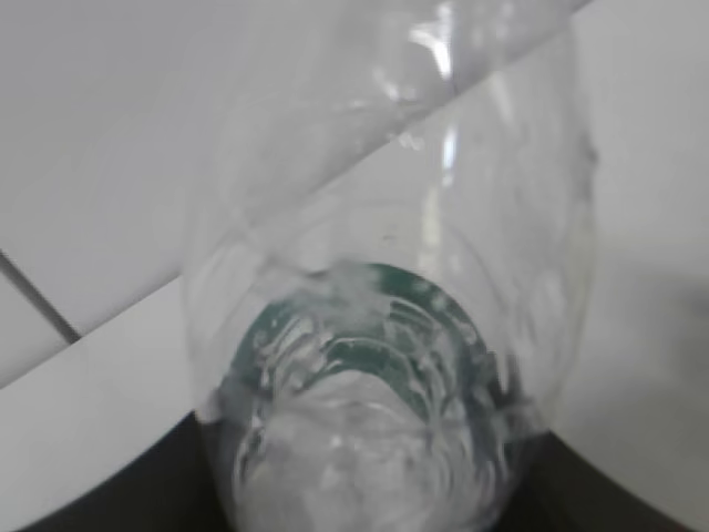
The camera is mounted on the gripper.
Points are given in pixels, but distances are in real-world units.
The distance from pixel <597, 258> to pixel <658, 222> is 0.051 m.
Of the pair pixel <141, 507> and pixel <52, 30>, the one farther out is pixel <52, 30>.
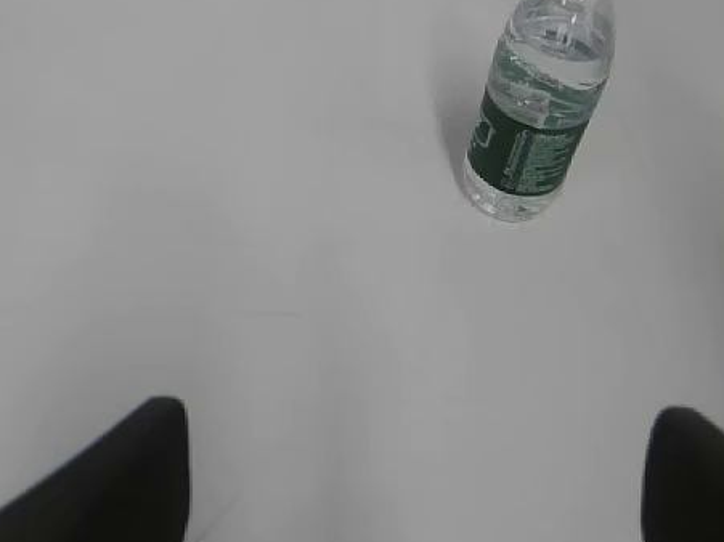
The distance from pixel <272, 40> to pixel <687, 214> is 0.303 m.
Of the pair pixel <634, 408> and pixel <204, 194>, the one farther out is pixel <204, 194>.
